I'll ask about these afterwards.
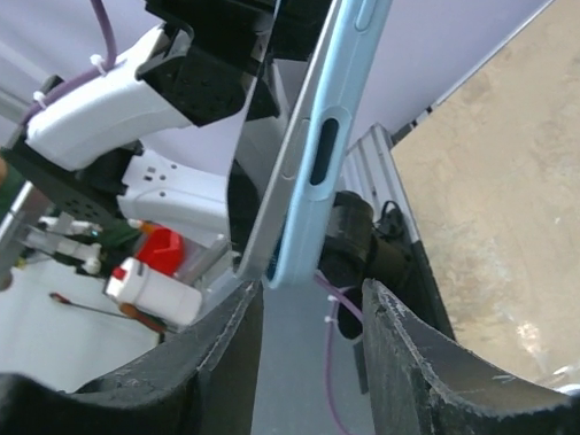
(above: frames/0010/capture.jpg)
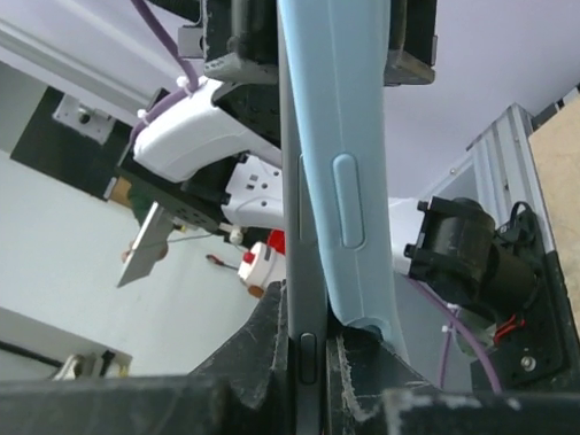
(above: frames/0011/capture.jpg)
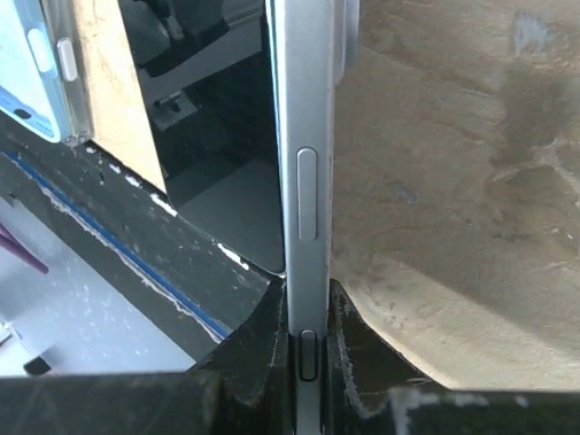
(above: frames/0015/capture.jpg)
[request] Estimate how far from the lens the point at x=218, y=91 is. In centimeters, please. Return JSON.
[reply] {"estimate_cm": 15.8}
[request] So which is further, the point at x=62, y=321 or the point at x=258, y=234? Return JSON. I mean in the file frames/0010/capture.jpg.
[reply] {"estimate": "point at x=62, y=321"}
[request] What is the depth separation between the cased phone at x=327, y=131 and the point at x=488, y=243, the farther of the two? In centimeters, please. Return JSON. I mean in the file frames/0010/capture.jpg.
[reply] {"estimate_cm": 39.0}
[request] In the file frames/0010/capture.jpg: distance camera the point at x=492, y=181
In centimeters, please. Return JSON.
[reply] {"estimate_cm": 55.3}
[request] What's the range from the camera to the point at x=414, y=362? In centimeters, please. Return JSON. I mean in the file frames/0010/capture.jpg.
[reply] {"estimate_cm": 8.2}
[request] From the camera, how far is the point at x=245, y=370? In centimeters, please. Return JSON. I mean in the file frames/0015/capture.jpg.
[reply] {"estimate_cm": 8.1}
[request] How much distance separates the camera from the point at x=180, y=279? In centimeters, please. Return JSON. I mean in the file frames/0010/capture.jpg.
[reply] {"estimate_cm": 127.9}
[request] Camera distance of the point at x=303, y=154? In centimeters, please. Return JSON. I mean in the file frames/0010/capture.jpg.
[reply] {"estimate_cm": 12.8}
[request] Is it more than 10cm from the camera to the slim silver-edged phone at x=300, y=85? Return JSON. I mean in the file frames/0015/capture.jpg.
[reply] {"estimate": false}
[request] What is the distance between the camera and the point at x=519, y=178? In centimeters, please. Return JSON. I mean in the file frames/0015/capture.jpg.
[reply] {"estimate_cm": 11.3}
